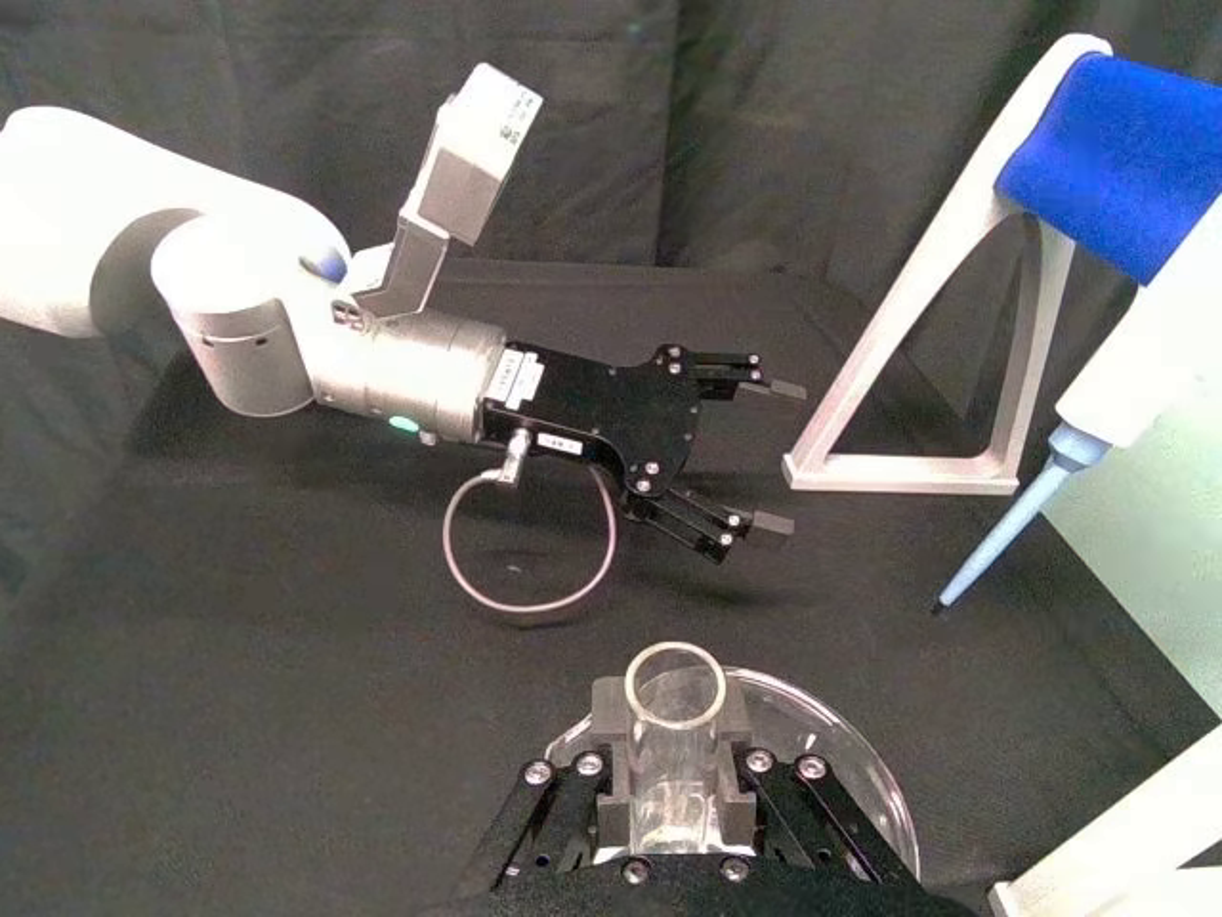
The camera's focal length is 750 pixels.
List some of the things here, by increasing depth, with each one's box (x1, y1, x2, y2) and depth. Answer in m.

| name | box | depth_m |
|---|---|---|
| blue cloth | [997, 53, 1222, 285] | 0.315 |
| white plastic stand | [783, 34, 1111, 495] | 0.397 |

